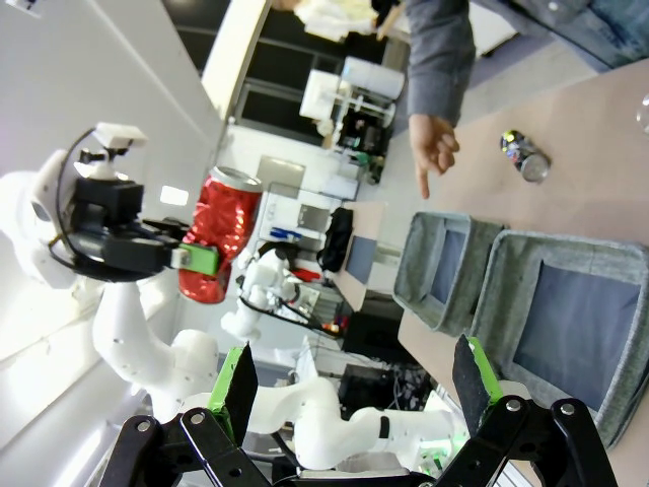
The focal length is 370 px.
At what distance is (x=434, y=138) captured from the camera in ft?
1.814

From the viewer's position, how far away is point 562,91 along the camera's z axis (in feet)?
1.636

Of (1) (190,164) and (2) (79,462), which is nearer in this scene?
(2) (79,462)

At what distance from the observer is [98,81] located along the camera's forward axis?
213.9 cm

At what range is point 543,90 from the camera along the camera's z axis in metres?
1.747

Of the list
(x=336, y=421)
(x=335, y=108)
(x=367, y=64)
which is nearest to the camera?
(x=336, y=421)

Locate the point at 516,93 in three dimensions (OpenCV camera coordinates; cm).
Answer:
(124.1, -102.2, 202.1)

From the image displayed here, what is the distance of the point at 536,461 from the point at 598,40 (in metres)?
0.623

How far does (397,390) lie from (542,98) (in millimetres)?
2455

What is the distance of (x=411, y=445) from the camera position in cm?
80.6

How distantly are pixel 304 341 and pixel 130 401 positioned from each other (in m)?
2.448

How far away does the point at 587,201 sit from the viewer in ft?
1.404

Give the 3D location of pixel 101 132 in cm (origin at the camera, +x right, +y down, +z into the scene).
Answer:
(-21.7, -11.8, 30.8)

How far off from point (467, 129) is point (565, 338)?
60.9 cm

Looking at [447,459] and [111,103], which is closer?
[447,459]

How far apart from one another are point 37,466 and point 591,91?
3317 millimetres

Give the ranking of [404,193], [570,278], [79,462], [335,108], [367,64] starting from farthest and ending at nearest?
[335,108] → [367,64] → [404,193] → [79,462] → [570,278]

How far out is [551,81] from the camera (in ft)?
5.518

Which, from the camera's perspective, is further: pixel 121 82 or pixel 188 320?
pixel 188 320

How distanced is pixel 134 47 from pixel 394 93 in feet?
10.743

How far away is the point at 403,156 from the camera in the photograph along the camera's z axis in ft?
13.276

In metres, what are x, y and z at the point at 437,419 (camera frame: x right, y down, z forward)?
(0.290, 0.423, 0.856)

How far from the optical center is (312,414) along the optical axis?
0.790 meters
